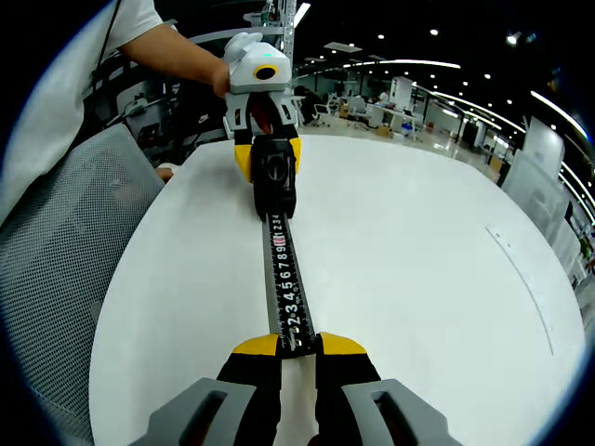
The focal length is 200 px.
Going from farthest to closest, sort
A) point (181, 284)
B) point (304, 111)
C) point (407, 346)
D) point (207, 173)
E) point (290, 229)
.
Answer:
point (304, 111) → point (207, 173) → point (290, 229) → point (181, 284) → point (407, 346)

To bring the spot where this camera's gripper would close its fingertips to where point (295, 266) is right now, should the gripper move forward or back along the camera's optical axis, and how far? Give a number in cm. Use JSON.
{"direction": "forward", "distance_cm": 3.7}

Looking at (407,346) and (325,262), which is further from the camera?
(325,262)

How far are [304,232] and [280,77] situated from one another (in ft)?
0.653

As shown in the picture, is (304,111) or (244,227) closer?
(244,227)

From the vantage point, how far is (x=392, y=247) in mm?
195

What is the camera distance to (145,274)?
6.00 inches

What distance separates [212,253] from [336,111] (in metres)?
5.283

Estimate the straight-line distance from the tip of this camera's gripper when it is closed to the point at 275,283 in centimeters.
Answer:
4.0

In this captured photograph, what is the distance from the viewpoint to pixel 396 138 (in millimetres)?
3389

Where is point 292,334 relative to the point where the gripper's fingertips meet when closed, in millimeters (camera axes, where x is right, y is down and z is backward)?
(-9, 0, 13)

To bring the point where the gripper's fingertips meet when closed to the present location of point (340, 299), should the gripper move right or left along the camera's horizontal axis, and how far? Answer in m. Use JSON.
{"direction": "right", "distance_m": 0.029}

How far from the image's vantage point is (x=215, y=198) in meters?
0.258

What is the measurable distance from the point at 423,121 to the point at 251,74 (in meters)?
5.962

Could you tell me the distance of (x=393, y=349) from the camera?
0.118 meters

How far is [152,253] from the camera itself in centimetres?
17.4

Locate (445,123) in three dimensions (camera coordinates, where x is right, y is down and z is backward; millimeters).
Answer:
(4029, -3102, -3665)

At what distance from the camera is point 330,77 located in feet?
13.635

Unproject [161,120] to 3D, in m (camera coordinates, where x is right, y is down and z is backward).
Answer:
(-0.897, -0.743, -0.875)

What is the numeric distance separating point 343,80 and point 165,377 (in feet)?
20.381

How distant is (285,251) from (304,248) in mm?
22

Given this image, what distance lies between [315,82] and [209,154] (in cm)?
560.7

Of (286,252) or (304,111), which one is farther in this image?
(304,111)

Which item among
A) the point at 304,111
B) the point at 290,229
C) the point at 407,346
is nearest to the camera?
the point at 407,346

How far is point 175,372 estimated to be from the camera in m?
0.094

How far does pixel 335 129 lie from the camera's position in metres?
3.509

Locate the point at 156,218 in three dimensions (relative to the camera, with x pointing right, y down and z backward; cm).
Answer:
(-19.9, -2.3, -22.1)
